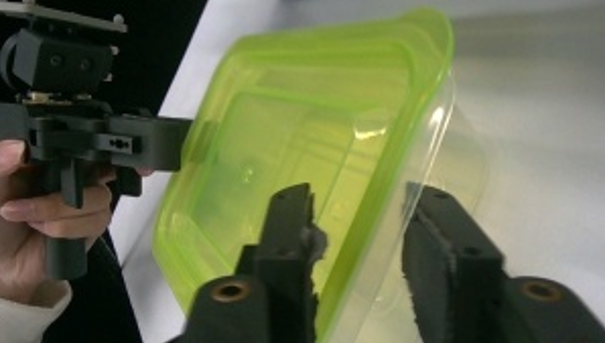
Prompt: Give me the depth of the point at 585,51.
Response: approx. 124 mm

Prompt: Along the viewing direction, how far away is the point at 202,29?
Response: approx. 459 mm

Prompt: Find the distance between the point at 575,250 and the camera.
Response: approx. 108 mm

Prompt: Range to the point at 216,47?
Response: approx. 402 mm

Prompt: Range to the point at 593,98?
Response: approx. 117 mm

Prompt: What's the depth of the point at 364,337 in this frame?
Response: approx. 154 mm

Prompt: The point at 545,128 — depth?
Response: approx. 126 mm

